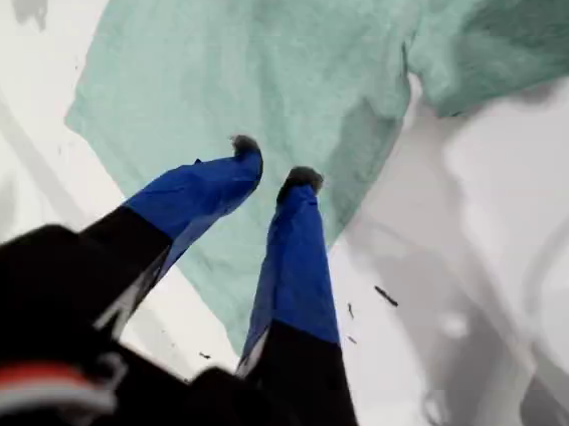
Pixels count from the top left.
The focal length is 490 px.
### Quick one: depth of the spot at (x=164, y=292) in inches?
15.6 inches

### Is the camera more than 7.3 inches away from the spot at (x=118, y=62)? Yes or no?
yes

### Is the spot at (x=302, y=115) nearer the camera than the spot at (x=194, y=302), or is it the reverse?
the spot at (x=302, y=115)

